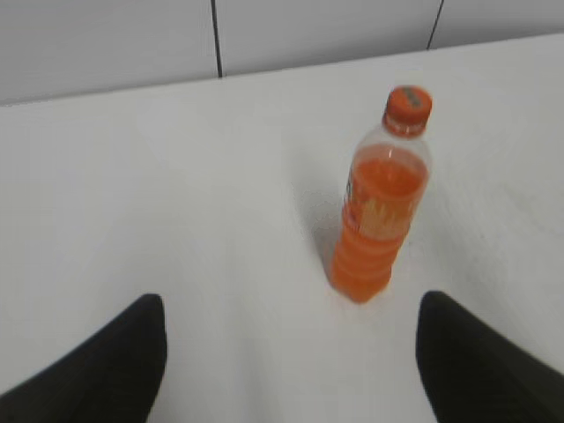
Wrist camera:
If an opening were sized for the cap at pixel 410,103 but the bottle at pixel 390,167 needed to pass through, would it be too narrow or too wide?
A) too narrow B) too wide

A)

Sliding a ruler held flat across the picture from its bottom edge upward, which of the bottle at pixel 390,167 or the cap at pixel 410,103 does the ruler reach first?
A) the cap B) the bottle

B)

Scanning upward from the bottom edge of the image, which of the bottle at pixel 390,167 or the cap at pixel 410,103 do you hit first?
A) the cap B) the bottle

B)

